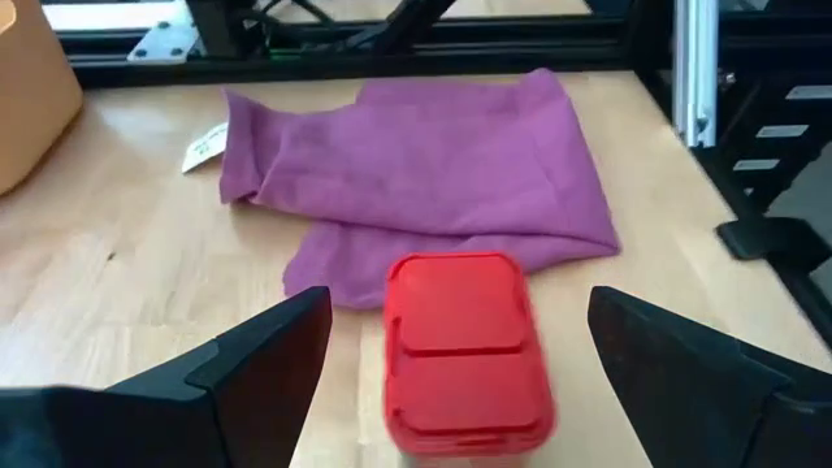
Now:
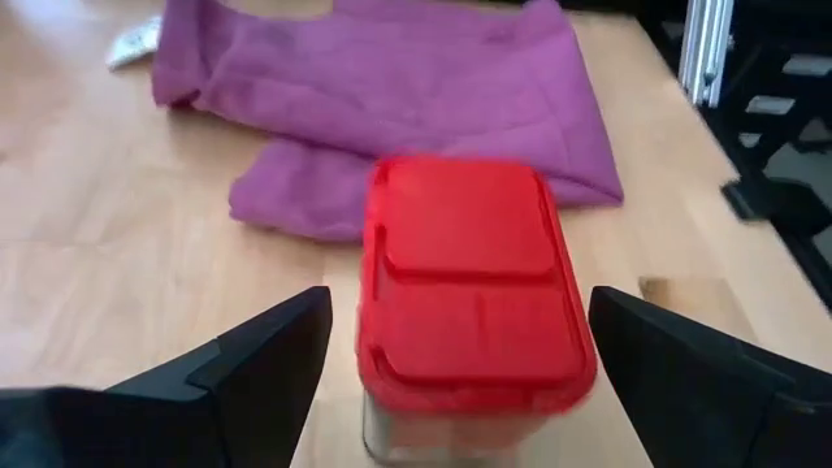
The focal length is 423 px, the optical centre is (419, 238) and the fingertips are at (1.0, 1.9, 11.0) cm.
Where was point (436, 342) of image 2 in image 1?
[438, 403]
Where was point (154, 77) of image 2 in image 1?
[220, 183]
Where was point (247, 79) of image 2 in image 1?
[292, 178]
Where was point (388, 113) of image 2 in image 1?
[407, 193]
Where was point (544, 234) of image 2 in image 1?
[516, 314]
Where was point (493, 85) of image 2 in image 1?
[497, 155]
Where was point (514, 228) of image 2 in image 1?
[493, 312]
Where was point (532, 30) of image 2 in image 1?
[530, 99]
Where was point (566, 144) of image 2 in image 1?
[562, 206]
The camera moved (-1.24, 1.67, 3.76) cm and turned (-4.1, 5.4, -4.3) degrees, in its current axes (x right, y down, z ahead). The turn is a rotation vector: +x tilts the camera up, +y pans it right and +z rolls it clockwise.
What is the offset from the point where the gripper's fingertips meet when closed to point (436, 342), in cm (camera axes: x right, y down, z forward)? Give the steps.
Same point in image 1: (438, 403)
Lens distortion: small
With the camera's turn undone = (438, 403) rotated by (4.1, -5.4, 4.3) degrees = (387, 369)
Disparity in x = 387 - 436 = -49 px
Pixels from centre = 387 - 419 = -32 px
Depth = (focal length * move right - pixels from centre * move ahead) / disparity = (423 * (-1.24) - (-32) * 3.76) / (-49) = (-524.52 - (-120.32)) / (-49) = -404.2 / (-49) = 8.2 cm
Right of the camera = (x - centre x) * depth / focal length = (436 - 419) * 8.2 / 423 = 0.3 cm
Down from the camera = (y - centre y) * depth / focal length = (342 - 238) * 8.2 / 423 = 2.0 cm
From the fingertips = (right, down, depth) - fingertips = (0.3, 2.0, 8.2) - (1.0, 1.9, 11.0) = (-0.7, 0.1, -2.8) cm
Would closing now pinch that exact spot? maybe
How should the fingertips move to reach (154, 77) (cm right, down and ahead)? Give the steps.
Same point in image 1: (220, 183)
Lens distortion: small
With the camera's turn undone = (220, 183) rotated by (4.1, -5.4, 4.3) degrees = (172, 131)
Disparity in y = 131 - 77 = 54 px
Pixels from centre = 131 - 238 = -107 px
Depth = (focal length * move down - pixels from centre * move ahead) / disparity = (423 * 1.67 - (-107) * 3.76) / 54 = (706.41 - (-402.32)) / 54 = 1108.73 / 54 = 20.5 cm
Right of the camera: about -13.0 cm
Down from the camera: about -8.0 cm
From the fingertips = (right, down, depth) - fingertips = (-13.0, -8.0, 20.5) - (1.0, 1.9, 11.0) = (-14.0, -9.9, 9.5) cm
Would closing now pinch that exact spot? no
